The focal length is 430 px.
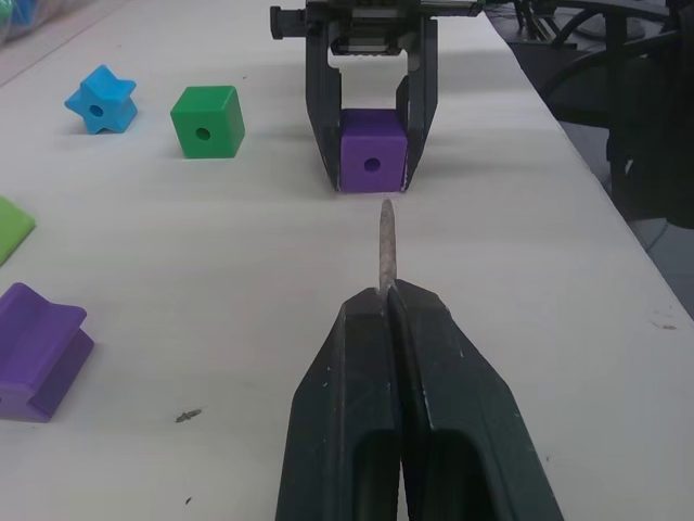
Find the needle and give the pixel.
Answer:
(384, 244)

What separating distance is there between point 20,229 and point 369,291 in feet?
0.597

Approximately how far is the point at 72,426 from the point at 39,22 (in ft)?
1.519

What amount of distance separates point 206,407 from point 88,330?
0.195 feet

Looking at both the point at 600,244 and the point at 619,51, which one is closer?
the point at 600,244

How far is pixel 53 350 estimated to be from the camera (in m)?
0.126

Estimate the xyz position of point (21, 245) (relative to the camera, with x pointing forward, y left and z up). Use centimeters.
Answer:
(19.2, 14.8, 0.6)

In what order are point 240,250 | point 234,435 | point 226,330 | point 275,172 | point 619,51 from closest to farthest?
point 234,435, point 226,330, point 240,250, point 275,172, point 619,51

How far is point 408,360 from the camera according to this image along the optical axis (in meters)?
0.070

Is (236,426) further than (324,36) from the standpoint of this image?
No

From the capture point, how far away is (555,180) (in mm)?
209

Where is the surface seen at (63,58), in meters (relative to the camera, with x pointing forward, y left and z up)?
(0.369, 0.247, 0.175)

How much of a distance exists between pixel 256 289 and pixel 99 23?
1.440 ft

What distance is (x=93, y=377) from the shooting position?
14.0 cm

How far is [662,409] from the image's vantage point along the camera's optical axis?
12.5 cm

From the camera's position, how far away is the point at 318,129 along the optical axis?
189 millimetres

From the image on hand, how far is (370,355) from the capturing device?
0.227ft

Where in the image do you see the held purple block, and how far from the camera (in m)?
(373, 163), 0.199 m

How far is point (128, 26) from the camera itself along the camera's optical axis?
0.429m
